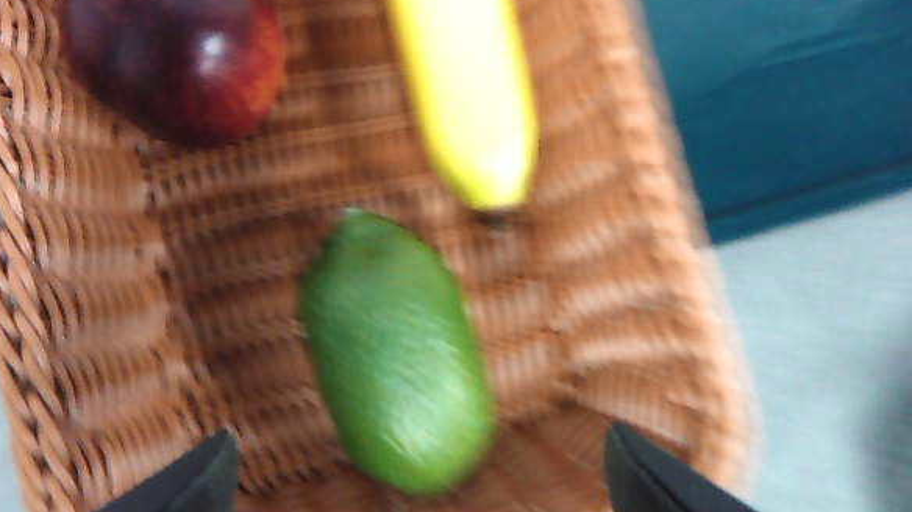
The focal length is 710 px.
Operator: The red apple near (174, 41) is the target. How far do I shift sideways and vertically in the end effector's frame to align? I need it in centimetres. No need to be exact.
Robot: left by 7 cm / up by 6 cm
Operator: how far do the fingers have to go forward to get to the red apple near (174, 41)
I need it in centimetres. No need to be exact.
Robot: approx. 10 cm
